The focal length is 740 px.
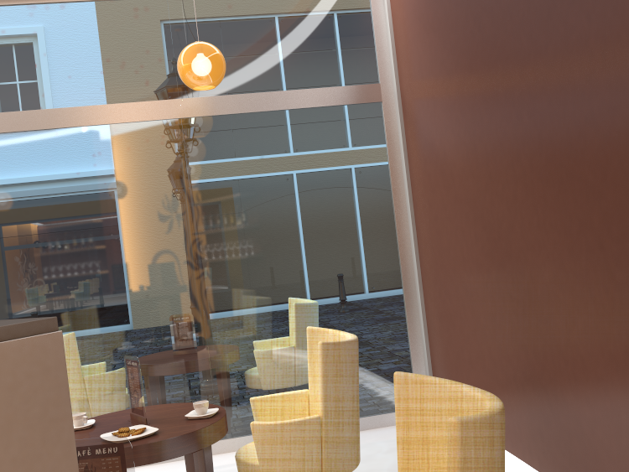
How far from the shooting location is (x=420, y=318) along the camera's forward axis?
5747 mm

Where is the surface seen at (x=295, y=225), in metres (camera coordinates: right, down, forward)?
(-0.14, -0.08, 5.63)

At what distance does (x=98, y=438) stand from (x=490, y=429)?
1041 millimetres

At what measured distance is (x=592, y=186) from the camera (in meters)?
3.05

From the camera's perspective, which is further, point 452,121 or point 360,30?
point 360,30

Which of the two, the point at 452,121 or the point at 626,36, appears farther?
the point at 452,121

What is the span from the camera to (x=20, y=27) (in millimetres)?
5329

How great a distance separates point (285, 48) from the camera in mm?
5664

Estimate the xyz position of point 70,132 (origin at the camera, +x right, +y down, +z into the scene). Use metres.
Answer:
(-1.75, -0.75, 5.37)

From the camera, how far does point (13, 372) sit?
21.0 inches

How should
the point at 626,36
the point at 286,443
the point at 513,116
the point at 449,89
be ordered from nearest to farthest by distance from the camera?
the point at 626,36
the point at 286,443
the point at 513,116
the point at 449,89

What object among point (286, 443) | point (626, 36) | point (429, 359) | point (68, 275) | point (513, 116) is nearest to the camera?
point (626, 36)

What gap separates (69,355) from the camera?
5320 millimetres

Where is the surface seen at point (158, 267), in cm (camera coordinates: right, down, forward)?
(-114, 23, 545)

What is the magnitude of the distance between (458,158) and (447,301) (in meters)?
1.07

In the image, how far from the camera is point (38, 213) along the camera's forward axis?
531 centimetres

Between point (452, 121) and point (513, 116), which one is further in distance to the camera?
point (452, 121)

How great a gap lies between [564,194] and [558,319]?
0.63 metres

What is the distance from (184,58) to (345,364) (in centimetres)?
215

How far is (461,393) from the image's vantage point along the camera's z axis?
7.37 feet

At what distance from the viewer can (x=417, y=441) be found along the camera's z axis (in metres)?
2.38

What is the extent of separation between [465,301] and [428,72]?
1565 mm

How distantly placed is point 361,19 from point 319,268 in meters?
1.95
